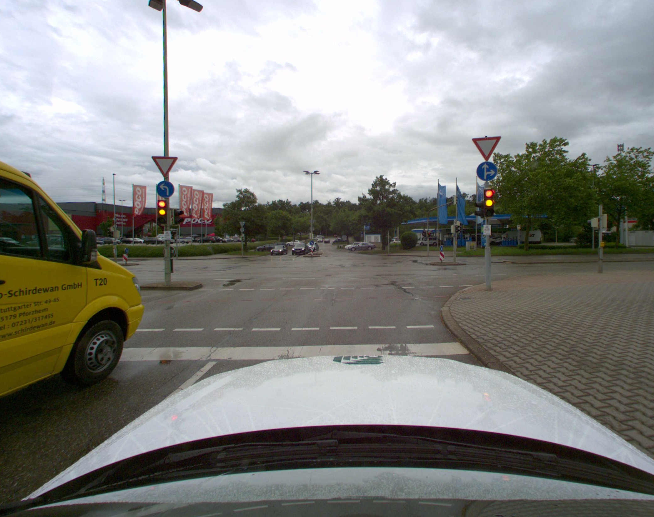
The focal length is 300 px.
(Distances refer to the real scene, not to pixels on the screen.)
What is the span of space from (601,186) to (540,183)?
11.6 metres

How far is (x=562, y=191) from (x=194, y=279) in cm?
3417

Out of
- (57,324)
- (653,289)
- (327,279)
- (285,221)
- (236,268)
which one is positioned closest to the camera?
(57,324)

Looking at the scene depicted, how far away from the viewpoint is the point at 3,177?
269cm

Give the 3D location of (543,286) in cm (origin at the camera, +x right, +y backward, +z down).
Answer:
(665, -879, 85)

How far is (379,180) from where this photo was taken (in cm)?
4464

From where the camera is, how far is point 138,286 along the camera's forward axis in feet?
14.0

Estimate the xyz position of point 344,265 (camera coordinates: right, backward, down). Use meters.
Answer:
(1.28, -20.89, 0.48)

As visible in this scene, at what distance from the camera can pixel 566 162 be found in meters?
29.4

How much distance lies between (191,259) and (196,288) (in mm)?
27262

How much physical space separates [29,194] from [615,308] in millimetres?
8942

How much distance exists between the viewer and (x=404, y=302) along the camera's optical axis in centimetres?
772

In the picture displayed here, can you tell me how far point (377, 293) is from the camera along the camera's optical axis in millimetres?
9237

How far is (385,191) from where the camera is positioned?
4357cm

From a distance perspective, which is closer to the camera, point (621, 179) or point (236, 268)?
point (236, 268)

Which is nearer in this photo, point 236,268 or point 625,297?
point 625,297

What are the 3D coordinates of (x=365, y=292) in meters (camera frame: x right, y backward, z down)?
(1.24, -9.38, 1.03)

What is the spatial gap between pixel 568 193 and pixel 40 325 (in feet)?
116

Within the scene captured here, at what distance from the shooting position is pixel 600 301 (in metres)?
6.24

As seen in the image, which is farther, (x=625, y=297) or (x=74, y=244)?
(x=625, y=297)

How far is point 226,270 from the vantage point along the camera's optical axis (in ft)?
61.3

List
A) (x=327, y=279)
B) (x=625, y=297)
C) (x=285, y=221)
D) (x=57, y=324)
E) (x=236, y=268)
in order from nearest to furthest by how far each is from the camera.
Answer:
(x=57, y=324), (x=625, y=297), (x=327, y=279), (x=236, y=268), (x=285, y=221)

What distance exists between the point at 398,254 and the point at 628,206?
26.0 m
